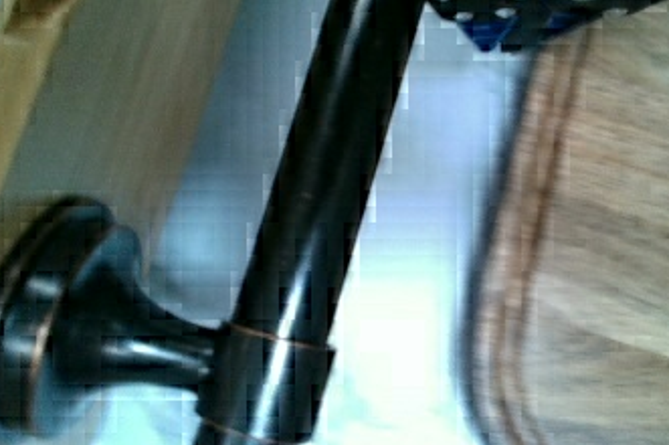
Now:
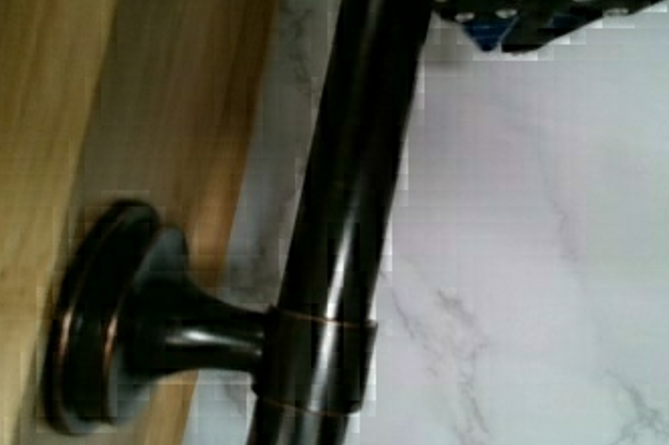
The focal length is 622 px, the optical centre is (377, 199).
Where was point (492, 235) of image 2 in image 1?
[210, 202]
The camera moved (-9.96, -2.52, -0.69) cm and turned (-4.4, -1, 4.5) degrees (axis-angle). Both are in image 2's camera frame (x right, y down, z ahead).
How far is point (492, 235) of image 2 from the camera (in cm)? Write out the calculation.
Match in image 1: (210, 202)
Lens distortion: small
Corrected for the turn = (210, 202) rotated by (4.4, 1, -4.5) degrees = (220, 167)
Shift in x = 220 - 492 = -272 px
Pixels from centre = 220 - 377 = -157 px
Depth = (focal length · move right - pixels from centre · move ahead) / shift = (622 · (-9.96) - (-157) · (-0.69)) / (-272) = (-6195.12 - 108.33) / (-272) = -6303.45 / (-272) = 23.2 cm
